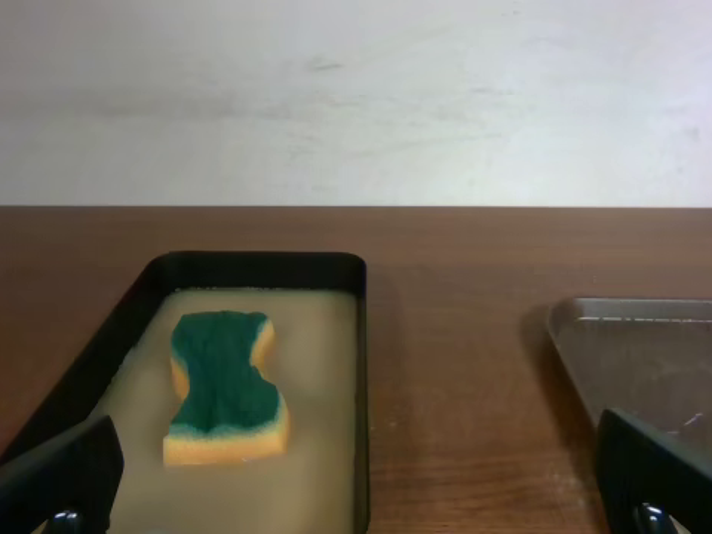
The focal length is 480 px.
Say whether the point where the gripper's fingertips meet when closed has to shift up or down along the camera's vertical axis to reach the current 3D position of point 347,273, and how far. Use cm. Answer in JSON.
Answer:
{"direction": "up", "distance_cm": 2.8}

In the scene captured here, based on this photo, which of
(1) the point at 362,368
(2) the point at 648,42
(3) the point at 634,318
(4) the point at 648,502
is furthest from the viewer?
(2) the point at 648,42

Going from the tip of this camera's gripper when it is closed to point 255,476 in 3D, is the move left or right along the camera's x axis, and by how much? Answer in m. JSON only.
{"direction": "left", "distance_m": 0.056}

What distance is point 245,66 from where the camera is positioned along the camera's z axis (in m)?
0.53

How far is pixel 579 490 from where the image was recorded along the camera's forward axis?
10.51 inches

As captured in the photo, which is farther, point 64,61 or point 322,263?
point 64,61

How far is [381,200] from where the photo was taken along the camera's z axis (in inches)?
24.23

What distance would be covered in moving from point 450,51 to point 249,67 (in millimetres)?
222

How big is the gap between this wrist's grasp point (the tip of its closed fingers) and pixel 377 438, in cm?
21.7

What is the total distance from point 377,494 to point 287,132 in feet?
1.40

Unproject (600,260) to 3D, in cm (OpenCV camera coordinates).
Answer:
(25.2, -0.7, 49.3)

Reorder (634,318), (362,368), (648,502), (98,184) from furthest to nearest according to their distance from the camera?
(98,184) → (634,318) → (362,368) → (648,502)

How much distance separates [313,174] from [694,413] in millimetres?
449

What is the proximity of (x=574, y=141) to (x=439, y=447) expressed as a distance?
1.459ft

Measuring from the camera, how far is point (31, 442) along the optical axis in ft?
0.84

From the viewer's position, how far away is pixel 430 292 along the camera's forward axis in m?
0.44

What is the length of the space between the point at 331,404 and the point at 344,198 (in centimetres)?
34.4

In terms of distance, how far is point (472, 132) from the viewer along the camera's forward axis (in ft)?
1.88

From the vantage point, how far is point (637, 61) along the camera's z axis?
0.54m

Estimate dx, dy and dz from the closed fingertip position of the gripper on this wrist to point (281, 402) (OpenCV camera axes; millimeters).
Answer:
(-45, 47, 194)

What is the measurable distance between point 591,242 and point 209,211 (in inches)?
17.48

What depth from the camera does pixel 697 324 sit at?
396mm

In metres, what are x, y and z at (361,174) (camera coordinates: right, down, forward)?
(0.006, -0.115, 0.597)

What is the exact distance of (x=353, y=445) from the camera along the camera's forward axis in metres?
0.29

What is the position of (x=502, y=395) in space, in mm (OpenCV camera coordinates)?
(101, 88, 330)

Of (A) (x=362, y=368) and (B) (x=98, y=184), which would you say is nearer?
(A) (x=362, y=368)

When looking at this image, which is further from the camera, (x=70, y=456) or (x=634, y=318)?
(x=634, y=318)
